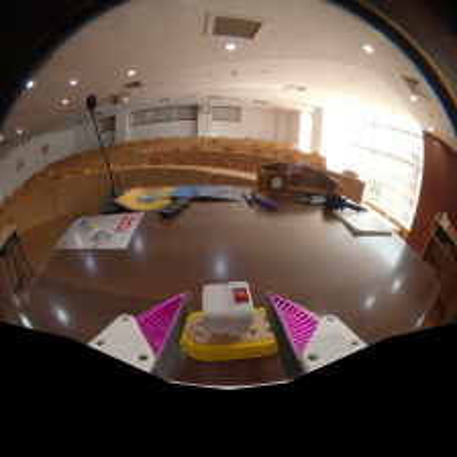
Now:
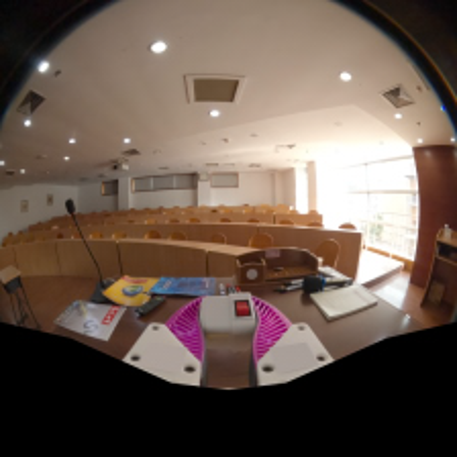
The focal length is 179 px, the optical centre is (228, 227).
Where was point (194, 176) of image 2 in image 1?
[195, 108]
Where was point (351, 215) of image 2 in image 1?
[353, 167]
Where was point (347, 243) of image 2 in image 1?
[350, 188]
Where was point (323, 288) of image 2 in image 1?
[343, 208]
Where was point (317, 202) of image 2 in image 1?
[320, 147]
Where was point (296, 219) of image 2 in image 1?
[300, 156]
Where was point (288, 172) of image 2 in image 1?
[294, 114]
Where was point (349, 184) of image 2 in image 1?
[355, 138]
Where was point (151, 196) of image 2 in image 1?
[149, 128]
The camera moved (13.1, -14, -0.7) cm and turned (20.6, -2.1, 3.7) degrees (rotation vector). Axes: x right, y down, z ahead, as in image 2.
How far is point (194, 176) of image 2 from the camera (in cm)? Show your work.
In image 1: (195, 108)
Lens distortion: too large to triangulate
Estimated depth ≈ 740.3 cm
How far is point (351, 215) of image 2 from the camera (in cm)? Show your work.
In image 1: (353, 167)
Lens distortion: too large to triangulate
Estimated depth ≈ 455.0 cm
